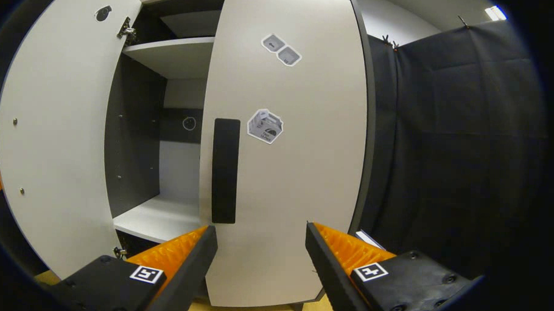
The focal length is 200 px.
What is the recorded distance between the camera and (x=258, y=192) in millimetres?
259

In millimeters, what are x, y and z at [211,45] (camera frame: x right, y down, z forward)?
(-123, -243, 304)

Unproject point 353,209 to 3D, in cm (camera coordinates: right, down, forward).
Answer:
(12.4, 10.1, 28.5)

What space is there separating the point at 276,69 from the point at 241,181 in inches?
7.07

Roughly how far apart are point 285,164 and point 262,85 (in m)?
0.124

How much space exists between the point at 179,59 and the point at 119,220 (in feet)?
1.495

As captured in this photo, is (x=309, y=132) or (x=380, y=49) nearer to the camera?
(x=309, y=132)

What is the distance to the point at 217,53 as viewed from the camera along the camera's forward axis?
0.224 metres

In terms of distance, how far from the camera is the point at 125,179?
0.360 metres

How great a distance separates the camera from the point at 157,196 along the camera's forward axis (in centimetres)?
51.4

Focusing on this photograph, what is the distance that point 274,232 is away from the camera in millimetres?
272

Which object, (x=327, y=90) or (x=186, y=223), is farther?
(x=186, y=223)

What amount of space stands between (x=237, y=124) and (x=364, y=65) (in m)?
0.232

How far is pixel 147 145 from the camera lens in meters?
0.457

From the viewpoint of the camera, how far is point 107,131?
11.03 inches

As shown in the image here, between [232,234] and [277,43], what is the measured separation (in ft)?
1.076

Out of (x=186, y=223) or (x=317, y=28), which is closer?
(x=317, y=28)

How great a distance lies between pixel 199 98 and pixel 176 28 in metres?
0.282

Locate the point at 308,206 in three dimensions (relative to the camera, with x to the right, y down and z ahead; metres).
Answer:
(0.047, 0.086, 0.273)

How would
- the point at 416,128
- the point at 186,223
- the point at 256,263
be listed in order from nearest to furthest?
the point at 256,263
the point at 186,223
the point at 416,128

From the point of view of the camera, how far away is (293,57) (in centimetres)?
24.1

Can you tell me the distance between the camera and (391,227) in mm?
957

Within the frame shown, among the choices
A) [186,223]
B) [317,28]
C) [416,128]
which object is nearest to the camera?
[317,28]
